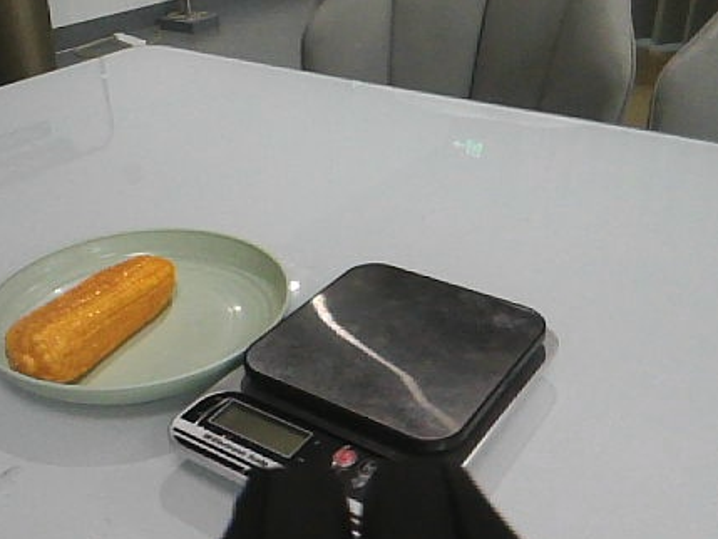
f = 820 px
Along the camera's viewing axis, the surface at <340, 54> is 124.8 centimetres out.
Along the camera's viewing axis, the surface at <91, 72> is 108.8 centimetres out.
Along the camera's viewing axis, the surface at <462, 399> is 42.4 centimetres out.
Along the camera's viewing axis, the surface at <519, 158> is 81.8 centimetres out.
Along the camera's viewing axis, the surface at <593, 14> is 110.0 centimetres out.
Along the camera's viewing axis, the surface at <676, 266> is 62.4 centimetres out.
